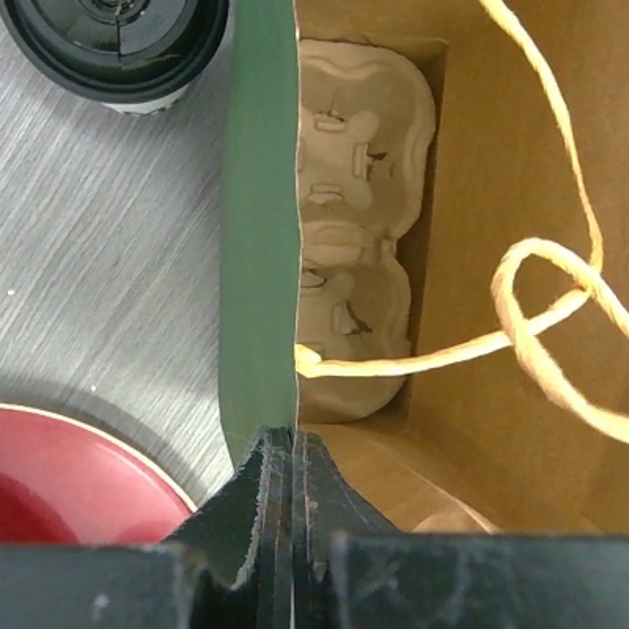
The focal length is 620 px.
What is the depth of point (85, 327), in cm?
36.9
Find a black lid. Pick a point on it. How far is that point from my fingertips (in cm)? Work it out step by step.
Where the fingertips would meet: at (289, 440), depth: about 14.9 cm
Black lid: at (118, 43), depth: about 23.5 cm
Ahead = object depth - fingertip depth = 23.5 - 14.9 = 8.6 cm
Right of the fingertips: about -6.7 cm
Down from the fingertips: about -14.1 cm
Straight-line distance = sqrt(ahead^2 + right^2 + down^2) = sqrt(8.6^2 + (-6.7)^2 + (-14.1)^2) = 17.8 cm
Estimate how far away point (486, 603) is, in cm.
3.2
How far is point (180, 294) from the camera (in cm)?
37.5
